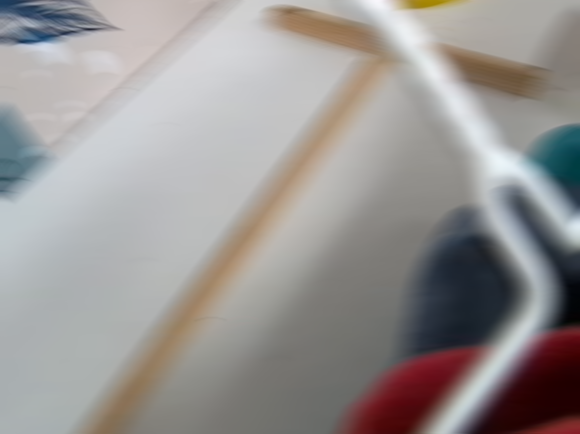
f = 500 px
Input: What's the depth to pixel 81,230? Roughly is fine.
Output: 0.43 metres.
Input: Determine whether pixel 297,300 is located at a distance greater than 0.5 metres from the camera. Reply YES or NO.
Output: NO.
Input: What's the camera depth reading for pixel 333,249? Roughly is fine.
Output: 0.39 metres.
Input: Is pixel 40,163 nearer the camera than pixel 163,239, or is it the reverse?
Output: Pixel 163,239.
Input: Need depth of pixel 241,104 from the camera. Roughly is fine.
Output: 0.50 metres.
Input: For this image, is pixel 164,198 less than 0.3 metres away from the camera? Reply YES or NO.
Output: NO.
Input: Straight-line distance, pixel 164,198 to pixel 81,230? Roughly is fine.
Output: 0.08 metres.
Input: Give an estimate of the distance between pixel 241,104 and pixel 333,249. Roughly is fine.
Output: 0.19 metres.
